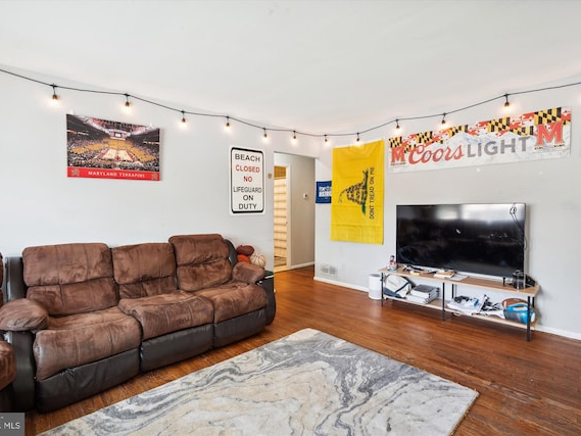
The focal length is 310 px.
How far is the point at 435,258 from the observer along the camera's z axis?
382cm

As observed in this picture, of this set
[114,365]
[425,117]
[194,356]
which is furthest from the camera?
[425,117]

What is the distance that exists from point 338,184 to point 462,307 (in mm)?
2414

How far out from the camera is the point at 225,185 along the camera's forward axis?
404 cm

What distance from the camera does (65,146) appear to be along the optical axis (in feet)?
9.37

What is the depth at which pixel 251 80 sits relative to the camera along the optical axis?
3013mm

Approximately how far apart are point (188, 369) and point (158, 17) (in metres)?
2.55

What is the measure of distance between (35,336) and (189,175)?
222cm

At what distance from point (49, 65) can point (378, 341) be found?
3.85 metres

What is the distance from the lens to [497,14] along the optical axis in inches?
80.9

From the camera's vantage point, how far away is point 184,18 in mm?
2001

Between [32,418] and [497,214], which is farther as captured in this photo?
[497,214]

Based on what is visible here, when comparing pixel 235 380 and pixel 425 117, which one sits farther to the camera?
pixel 425 117

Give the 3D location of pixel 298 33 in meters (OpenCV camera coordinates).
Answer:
(0.05, -1.29, 2.20)

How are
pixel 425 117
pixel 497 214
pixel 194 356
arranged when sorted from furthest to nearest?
pixel 425 117
pixel 497 214
pixel 194 356

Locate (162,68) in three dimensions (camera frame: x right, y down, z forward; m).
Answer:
(-1.12, -1.31, 2.73)

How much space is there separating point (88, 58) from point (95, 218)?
143 cm

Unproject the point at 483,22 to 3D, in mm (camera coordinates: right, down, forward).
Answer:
(1282, -1298, 2138)

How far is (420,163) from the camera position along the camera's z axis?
416 cm

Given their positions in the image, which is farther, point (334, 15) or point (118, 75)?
point (118, 75)

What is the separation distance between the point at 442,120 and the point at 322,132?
1.84 metres

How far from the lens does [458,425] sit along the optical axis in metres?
1.90

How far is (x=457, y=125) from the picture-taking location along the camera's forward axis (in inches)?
150
